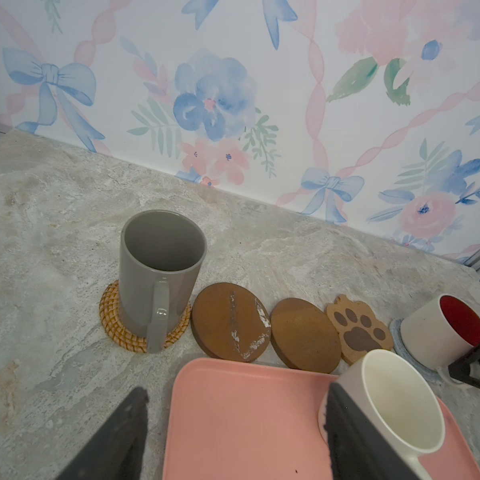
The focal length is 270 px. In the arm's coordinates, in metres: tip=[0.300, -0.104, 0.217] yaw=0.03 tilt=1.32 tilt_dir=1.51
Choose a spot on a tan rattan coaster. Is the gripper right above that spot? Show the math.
Tan rattan coaster: at (112, 321)
Spot straight below the gripper: below the picture
Error right in the picture ≈ -0.073 m
Error up in the picture ≈ 0.140 m
Picture right, in the arm's axes = (cos(yaw), sin(yaw)) = (cos(0.03), sin(0.03)) = (1.000, 0.030)
Picture up, in the arm's axes = (-sin(yaw), cos(yaw)) = (-0.030, 1.000)
Move = error right × picture right + error up × picture up = -0.073 × (1.000, 0.030) + 0.140 × (-0.030, 1.000) = (-0.077, 0.138) m
New position = tip + move = (0.300, -0.104) + (-0.077, 0.138) = (0.223, 0.034) m
Length of the move = √((-0.077)² + 0.138²) = 0.158 m
Lined up (within 0.02 m)? 0.158 ≥ 0.02, so no
